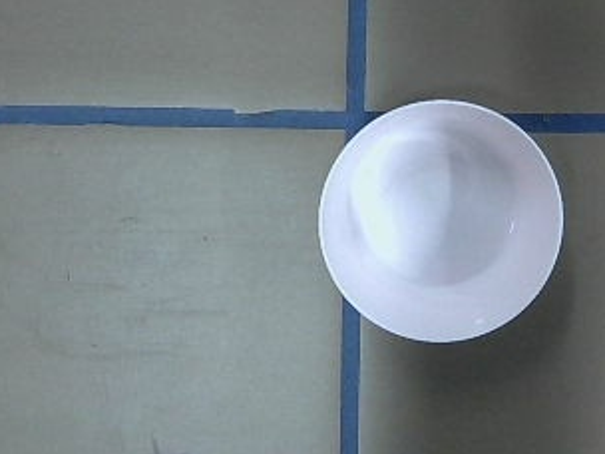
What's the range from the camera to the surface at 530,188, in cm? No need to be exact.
Approx. 46 centimetres
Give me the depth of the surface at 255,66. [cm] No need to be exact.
Approx. 48 centimetres
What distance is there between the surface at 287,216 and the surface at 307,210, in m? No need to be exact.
Approx. 0.01 metres
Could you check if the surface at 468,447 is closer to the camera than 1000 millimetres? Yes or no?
Yes
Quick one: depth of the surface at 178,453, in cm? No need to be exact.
Approx. 53 centimetres
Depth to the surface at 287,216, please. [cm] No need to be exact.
Approx. 50 centimetres
